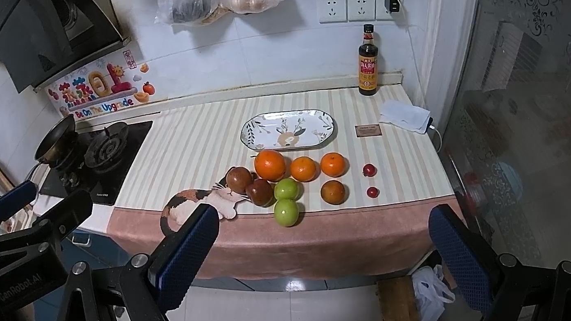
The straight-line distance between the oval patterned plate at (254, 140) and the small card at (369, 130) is 34 centimetres.
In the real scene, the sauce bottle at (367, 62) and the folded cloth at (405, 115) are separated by 21 centimetres, point to point.
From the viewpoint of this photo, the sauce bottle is 78 centimetres away.
